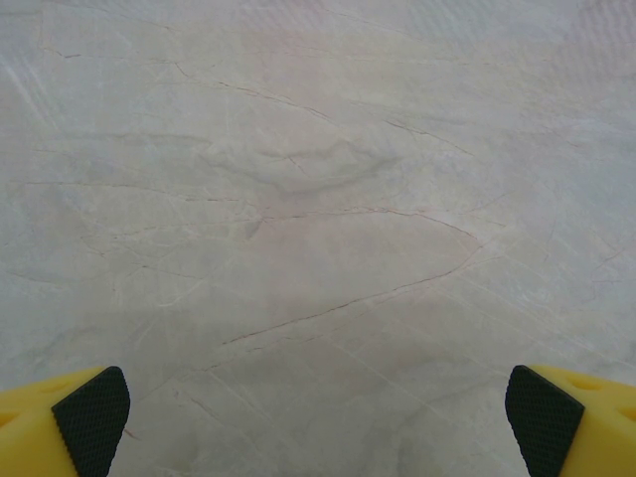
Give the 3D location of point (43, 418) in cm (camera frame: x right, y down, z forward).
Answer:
(-4.6, 3.1, 6.7)

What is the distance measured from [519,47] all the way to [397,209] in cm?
18.4

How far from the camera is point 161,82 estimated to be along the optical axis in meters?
0.229

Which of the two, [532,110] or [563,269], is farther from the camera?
[532,110]

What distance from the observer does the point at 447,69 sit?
0.827ft

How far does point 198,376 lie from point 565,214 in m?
0.180

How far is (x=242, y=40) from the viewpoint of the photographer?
260 millimetres

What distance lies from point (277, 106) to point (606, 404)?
0.653ft

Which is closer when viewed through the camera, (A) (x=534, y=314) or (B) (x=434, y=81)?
(A) (x=534, y=314)

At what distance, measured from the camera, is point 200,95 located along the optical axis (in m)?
0.224

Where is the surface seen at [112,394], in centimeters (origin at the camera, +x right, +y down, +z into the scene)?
(-4.5, 3.5, 8.8)

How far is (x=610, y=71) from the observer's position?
26.1 centimetres

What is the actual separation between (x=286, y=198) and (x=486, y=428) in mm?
121

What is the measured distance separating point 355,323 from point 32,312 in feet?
0.401

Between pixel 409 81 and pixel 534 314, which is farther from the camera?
pixel 409 81

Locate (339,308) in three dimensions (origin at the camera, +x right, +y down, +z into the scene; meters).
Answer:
(0.011, 0.027, 0.153)

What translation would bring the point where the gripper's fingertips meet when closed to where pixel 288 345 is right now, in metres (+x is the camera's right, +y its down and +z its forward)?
(-0.009, 0.004, 0.051)

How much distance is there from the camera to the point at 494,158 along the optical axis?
8.11 inches

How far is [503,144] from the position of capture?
213 mm

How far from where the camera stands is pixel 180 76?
23.4 cm

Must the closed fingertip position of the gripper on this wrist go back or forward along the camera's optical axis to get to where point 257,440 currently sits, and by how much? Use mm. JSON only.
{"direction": "forward", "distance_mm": 32}

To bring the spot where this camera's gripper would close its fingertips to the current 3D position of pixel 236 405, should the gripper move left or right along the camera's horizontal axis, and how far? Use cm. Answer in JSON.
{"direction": "left", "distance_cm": 2.6}

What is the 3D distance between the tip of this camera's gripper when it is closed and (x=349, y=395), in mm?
47

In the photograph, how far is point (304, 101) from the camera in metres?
0.225

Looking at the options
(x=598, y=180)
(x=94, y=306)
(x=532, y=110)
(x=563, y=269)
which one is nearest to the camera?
(x=94, y=306)

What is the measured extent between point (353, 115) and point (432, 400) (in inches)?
6.03

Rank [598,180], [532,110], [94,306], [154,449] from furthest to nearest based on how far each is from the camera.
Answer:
1. [532,110]
2. [598,180]
3. [94,306]
4. [154,449]
